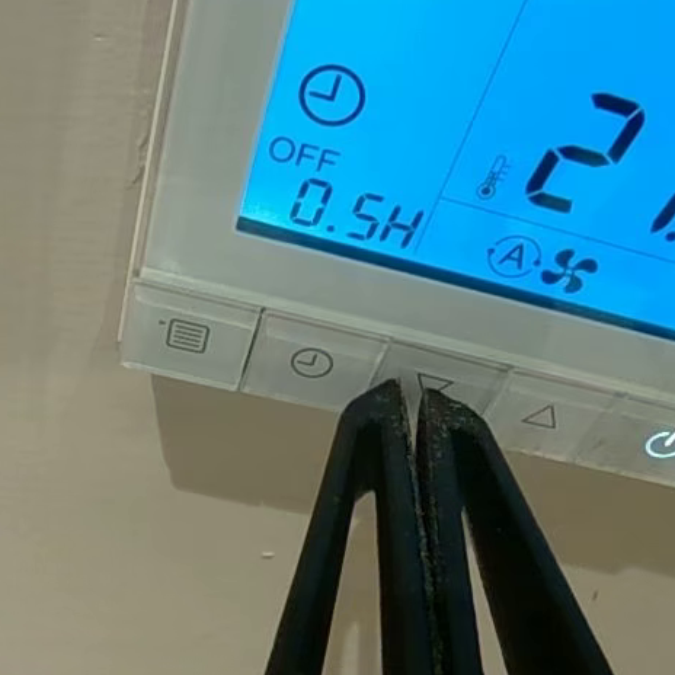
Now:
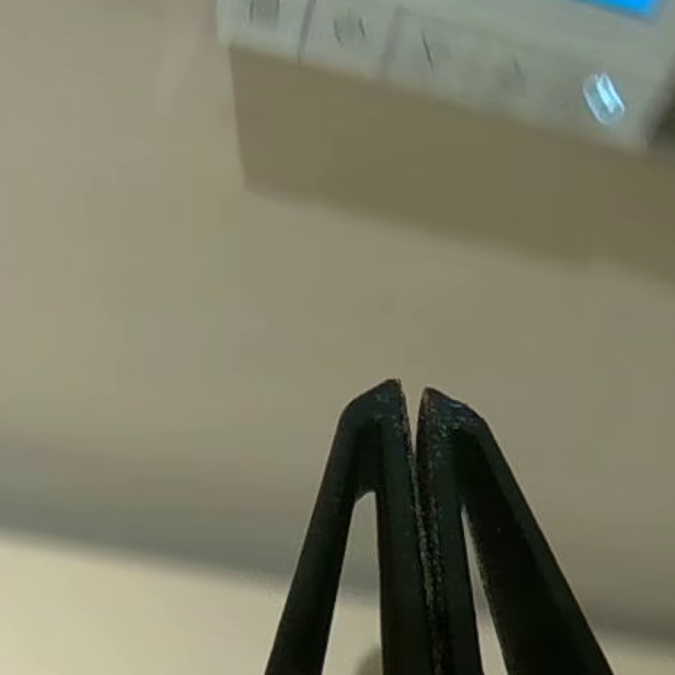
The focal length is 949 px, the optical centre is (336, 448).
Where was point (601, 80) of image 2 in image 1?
[663, 418]
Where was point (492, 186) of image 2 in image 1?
hidden
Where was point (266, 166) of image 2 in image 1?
[200, 469]
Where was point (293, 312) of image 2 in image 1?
[238, 612]
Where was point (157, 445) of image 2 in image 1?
out of view
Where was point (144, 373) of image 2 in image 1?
[51, 667]
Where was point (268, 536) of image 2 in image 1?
out of view
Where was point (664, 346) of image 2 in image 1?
out of view
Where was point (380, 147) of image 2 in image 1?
hidden
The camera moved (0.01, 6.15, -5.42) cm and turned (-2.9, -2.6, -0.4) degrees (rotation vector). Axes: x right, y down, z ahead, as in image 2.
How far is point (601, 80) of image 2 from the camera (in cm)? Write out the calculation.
Match in image 1: (663, 418)
Lens distortion: small
With the camera's turn undone = (663, 418) rotated by (2.9, 2.6, 0.4) degrees = (713, 371)
Shift in y = 371 − 80 = 291 px
Pixels from centre = 371 − 448 = -77 px
Depth = (focal length × move down − pixels from centre × move ahead) / shift = (949 × 6.15 − (-77) × (-5.42)) / 291 = (5836.35 − 417.34) / 291 = 5419.01 / 291 = 18.6 cm
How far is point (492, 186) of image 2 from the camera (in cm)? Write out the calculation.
Match in image 1: hidden, so can't triangulate
Estimated depth ≈ 22.3 cm
